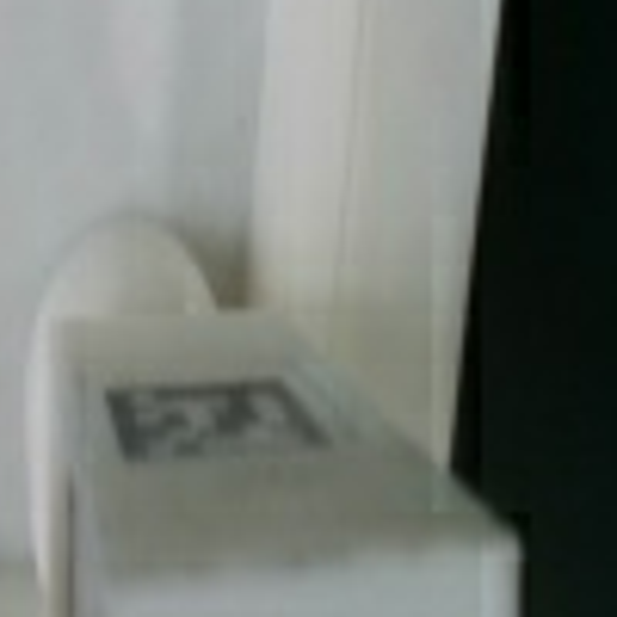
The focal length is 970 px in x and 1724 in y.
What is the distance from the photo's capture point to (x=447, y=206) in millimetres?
149

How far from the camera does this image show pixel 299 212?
0.474 ft

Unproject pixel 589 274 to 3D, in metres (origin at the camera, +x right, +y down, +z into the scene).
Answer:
(0.052, -0.004, 0.191)

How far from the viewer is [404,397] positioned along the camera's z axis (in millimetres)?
152

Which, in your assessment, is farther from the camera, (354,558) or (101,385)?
(101,385)

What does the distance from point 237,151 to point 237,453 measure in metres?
0.08

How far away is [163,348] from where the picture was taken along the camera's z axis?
0.12 m

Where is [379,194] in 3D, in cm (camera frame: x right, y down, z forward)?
(1.0, -1.0, 14.6)

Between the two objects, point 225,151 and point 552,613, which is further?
point 552,613

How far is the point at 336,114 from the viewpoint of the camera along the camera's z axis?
0.14 metres

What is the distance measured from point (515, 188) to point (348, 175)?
0.165 ft

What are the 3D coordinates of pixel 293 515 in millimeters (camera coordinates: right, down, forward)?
(-1, 9, 80)

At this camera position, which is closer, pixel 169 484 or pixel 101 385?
pixel 169 484

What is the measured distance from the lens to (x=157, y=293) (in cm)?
15.7

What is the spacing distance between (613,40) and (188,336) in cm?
9.5

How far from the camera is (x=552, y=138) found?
184mm

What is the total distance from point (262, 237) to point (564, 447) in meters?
0.07

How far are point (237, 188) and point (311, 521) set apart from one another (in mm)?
89

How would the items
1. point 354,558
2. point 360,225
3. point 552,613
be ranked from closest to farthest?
1. point 354,558
2. point 360,225
3. point 552,613

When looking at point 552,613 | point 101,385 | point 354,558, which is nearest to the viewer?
point 354,558

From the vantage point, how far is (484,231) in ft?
0.60

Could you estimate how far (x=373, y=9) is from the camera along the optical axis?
141 millimetres

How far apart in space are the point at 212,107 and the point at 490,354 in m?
0.06
